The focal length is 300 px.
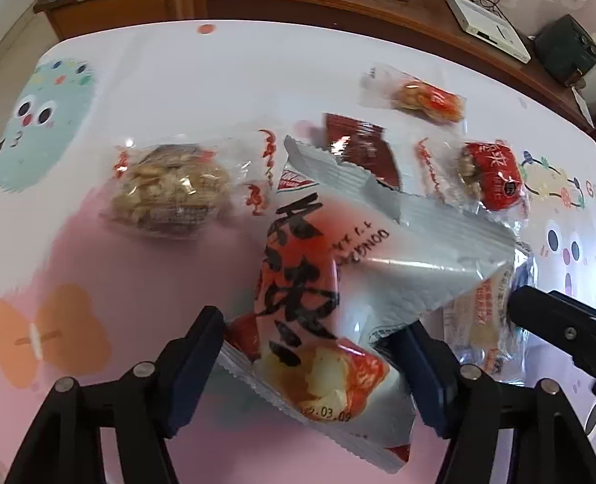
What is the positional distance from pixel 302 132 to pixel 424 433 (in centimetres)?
18.9

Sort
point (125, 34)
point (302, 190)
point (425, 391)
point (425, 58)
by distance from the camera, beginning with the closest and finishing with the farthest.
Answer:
point (425, 391) → point (302, 190) → point (125, 34) → point (425, 58)

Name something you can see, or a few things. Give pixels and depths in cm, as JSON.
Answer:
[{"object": "cartoon-print table", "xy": [79, 256], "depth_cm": 12.9}, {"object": "nut brittle packet", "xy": [170, 194], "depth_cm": 11.6}]

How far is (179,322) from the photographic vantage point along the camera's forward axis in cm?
13.2

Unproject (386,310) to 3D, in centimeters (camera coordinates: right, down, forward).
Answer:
(2.5, 2.0, 8.2)

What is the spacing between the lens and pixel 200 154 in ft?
0.421

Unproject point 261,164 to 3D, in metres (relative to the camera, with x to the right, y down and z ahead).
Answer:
(-0.019, -0.041, 0.153)

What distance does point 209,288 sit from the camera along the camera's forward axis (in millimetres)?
137

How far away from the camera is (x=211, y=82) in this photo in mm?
160

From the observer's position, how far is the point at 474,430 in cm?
4.9

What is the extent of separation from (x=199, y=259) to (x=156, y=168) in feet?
0.157

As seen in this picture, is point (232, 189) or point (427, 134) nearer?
point (232, 189)

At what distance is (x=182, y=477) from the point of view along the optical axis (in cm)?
11.3

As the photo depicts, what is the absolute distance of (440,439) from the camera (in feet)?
0.445

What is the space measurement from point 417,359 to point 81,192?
181 millimetres

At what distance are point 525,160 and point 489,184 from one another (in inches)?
3.82

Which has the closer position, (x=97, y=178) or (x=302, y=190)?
(x=302, y=190)

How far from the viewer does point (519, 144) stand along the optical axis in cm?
19.3
